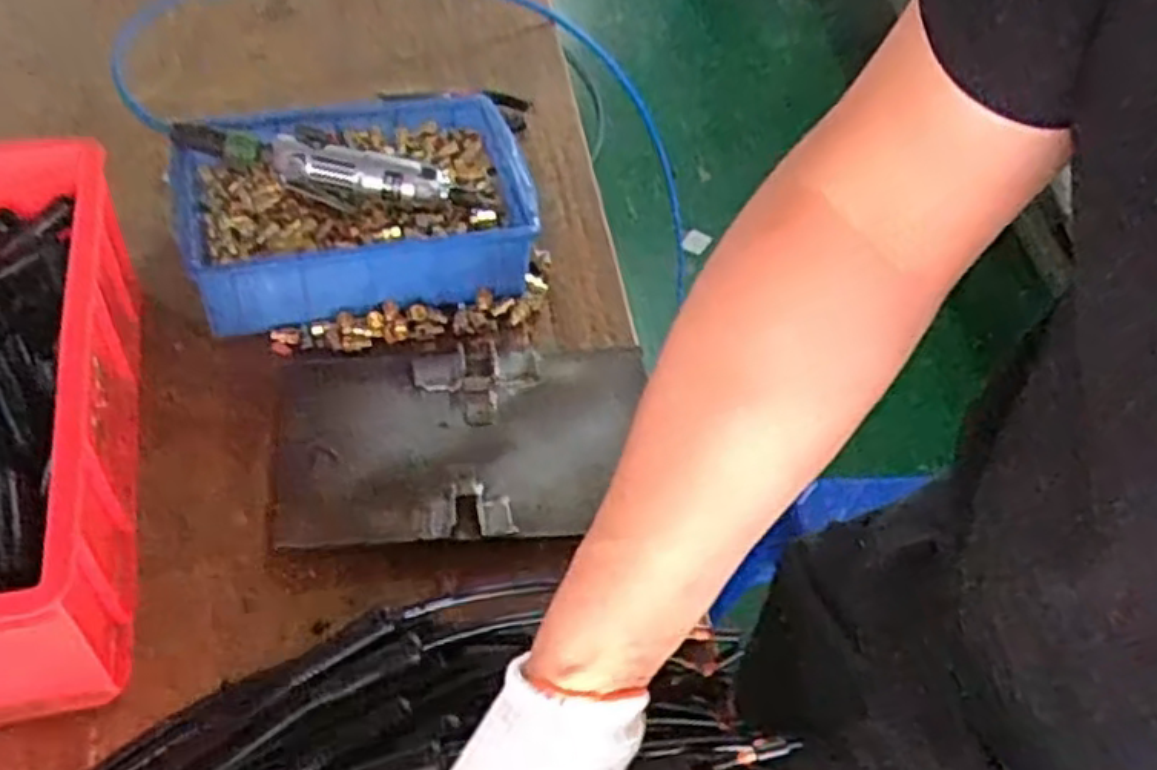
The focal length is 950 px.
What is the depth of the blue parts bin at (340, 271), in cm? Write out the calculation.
Edges: (176, 236), (535, 182)
Physical span ≈ 31.5 cm
Span in the image = √((535 - 176)² + (236 - 182)²) = 363 px
Distance = focal length · physical span / span in the image = 950 · 31.5 / 363 = 82.4 cm
